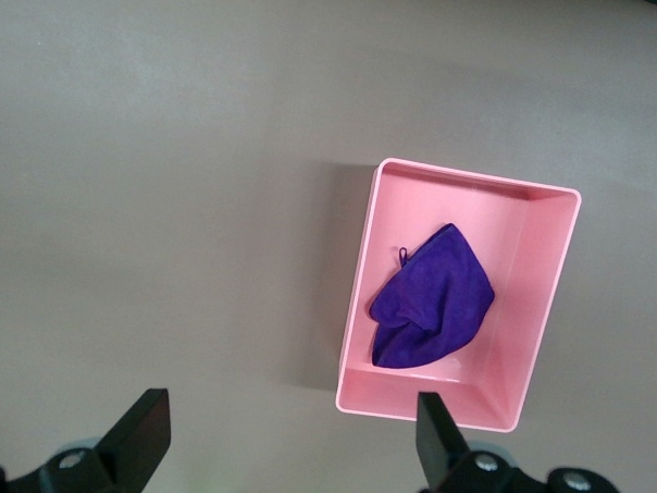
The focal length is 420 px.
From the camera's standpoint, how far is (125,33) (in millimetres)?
525

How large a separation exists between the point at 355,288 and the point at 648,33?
502 millimetres

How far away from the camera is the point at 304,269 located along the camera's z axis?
0.594 m

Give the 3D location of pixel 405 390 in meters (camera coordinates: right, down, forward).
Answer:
(0.109, 0.204, 0.595)

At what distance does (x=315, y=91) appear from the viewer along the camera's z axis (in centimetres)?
54.5

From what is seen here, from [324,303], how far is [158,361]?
0.261m

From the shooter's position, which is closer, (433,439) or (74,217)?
(433,439)

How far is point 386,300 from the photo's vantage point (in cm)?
59.7

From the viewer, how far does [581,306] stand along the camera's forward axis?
61.7cm

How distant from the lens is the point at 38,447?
0.641m

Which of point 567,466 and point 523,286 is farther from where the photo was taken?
point 567,466

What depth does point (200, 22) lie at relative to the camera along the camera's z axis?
20.65 inches

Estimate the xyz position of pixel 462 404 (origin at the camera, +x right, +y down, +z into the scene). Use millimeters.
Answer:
(187, 220, 583)

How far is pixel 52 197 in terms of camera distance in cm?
56.3

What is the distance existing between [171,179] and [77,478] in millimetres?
508

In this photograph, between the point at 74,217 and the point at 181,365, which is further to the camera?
the point at 181,365

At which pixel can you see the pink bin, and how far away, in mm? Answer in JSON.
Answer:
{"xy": [358, 279], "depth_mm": 516}

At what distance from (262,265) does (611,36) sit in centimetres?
54.8

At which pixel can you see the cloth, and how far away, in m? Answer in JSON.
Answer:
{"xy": [432, 300], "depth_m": 0.583}
